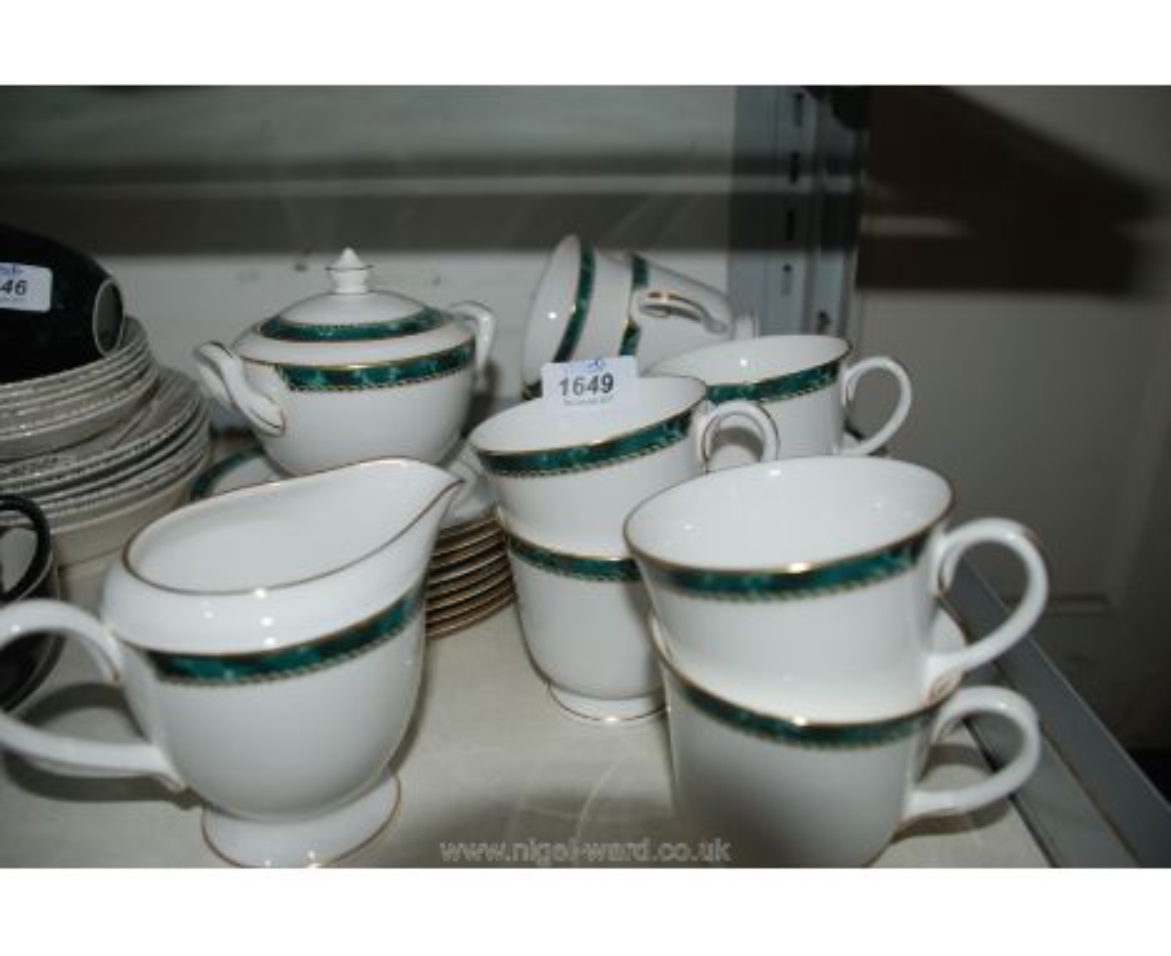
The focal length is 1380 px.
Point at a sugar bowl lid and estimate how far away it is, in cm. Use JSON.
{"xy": [349, 321], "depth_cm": 58.3}
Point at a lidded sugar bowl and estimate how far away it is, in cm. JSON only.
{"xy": [354, 374], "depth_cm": 56.8}
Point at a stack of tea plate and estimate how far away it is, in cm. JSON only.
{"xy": [456, 544], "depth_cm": 57.2}
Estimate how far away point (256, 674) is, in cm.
43.1
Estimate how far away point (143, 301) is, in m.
0.773
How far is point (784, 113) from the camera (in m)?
0.705
